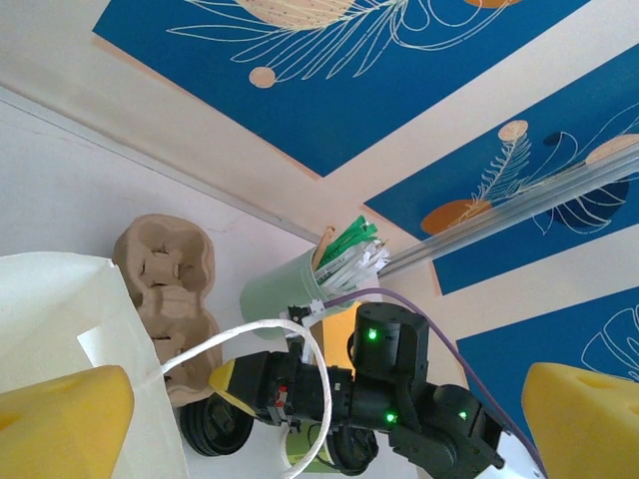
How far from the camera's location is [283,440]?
57.2cm

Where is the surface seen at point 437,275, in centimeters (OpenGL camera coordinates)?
(29.4, -9.2, -98.1)

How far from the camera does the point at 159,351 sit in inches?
17.69

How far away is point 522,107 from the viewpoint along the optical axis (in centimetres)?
64.5

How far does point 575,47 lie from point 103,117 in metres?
0.688

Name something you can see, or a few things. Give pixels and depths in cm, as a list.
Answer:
- white paper bag (60, 319): 24.3 cm

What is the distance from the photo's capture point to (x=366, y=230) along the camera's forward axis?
1.917 feet

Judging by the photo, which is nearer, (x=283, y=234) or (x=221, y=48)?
(x=221, y=48)

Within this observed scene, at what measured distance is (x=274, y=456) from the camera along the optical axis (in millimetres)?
552

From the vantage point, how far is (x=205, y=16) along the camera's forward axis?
0.462 metres

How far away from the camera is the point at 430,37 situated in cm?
51.9

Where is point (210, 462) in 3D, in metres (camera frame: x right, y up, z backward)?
(-0.135, -0.275, -0.479)

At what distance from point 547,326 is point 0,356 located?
862mm

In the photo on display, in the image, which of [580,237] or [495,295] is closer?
[580,237]

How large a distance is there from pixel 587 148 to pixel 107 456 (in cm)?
90.5

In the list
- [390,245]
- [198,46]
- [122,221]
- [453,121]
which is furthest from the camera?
[390,245]

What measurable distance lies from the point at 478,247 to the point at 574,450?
0.920m

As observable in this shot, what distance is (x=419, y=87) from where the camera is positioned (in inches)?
23.11
